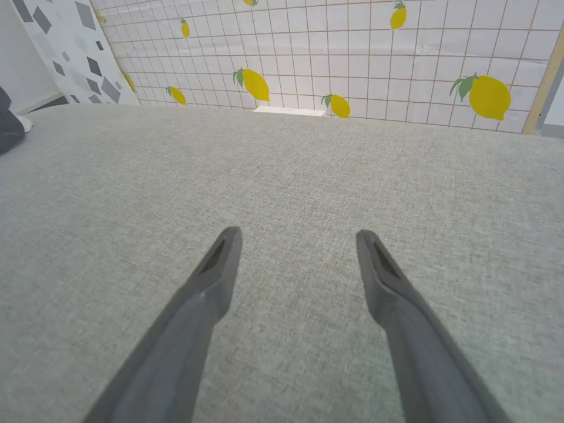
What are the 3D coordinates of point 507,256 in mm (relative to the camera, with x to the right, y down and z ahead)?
(97, 19, 121)

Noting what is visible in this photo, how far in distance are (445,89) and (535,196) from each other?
1.960 ft

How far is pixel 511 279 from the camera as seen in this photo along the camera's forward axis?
4.42 inches

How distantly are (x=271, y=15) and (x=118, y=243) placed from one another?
74.4cm

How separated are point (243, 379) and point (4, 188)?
26.9 cm

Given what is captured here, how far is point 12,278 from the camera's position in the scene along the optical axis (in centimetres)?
14.9

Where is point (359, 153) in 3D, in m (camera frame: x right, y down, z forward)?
(0.055, -0.041, 0.203)

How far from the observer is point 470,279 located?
11.5cm

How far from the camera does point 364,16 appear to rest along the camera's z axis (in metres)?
0.61

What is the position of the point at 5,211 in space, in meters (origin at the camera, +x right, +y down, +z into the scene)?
(-0.198, 0.000, 0.204)

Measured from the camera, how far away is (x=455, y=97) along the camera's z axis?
631 millimetres

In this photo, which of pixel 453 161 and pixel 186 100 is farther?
pixel 186 100

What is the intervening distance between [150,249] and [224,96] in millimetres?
892

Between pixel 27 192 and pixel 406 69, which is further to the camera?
pixel 406 69

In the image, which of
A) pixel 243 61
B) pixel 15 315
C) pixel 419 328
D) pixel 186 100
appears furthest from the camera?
pixel 186 100

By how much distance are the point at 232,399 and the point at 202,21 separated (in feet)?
3.11

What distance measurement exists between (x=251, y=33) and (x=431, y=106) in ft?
1.63

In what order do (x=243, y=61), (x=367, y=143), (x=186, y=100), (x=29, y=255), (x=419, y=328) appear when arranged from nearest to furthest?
(x=419, y=328)
(x=29, y=255)
(x=367, y=143)
(x=243, y=61)
(x=186, y=100)

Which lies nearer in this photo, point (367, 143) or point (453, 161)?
point (453, 161)

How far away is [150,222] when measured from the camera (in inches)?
6.70

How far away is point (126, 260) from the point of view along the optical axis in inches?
5.87

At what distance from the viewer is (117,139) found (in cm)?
28.3

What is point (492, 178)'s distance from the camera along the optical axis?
16.3 cm
